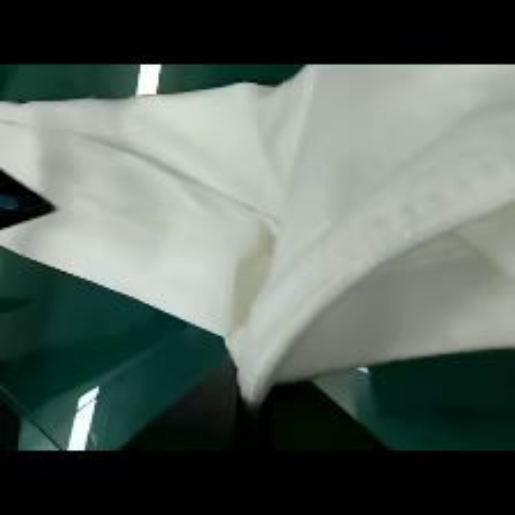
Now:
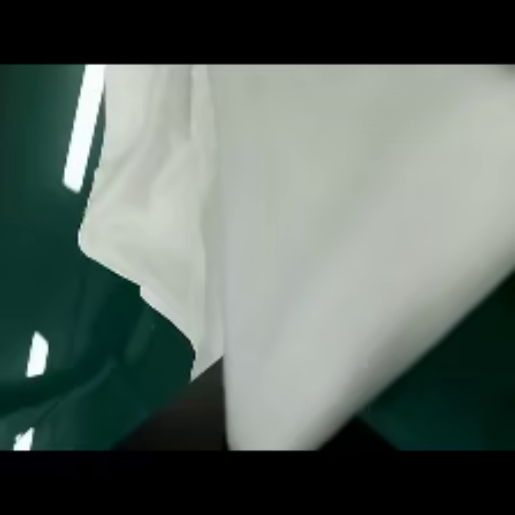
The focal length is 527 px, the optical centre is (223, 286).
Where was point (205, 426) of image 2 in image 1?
on the gripper
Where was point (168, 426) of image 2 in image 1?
on the gripper
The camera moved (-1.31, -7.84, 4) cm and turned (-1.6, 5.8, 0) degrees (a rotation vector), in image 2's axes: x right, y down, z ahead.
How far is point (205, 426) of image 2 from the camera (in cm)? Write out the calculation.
Match in image 1: it moves with the camera, so can't triangulate
Depth by eye ≈ 11.3 cm
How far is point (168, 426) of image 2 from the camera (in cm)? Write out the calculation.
Match in image 1: it moves with the camera, so can't triangulate
Depth by eye ≈ 11.2 cm
